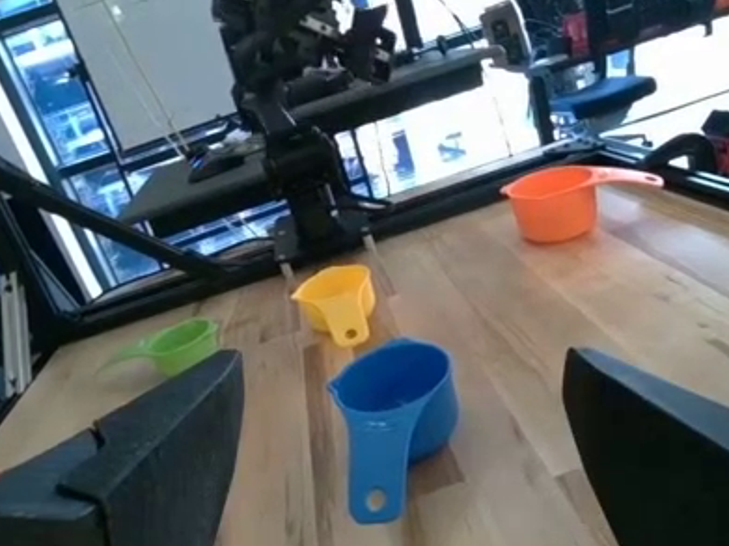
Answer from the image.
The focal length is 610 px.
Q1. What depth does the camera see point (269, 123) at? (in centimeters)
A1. 69.7 centimeters

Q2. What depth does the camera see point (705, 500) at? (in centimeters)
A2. 7.1 centimeters

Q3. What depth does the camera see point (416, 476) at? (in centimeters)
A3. 35.7 centimeters

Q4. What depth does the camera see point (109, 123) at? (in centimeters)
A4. 320.7 centimeters

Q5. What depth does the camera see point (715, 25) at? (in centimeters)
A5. 237.9 centimeters

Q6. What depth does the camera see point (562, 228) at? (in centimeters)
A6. 59.0 centimeters

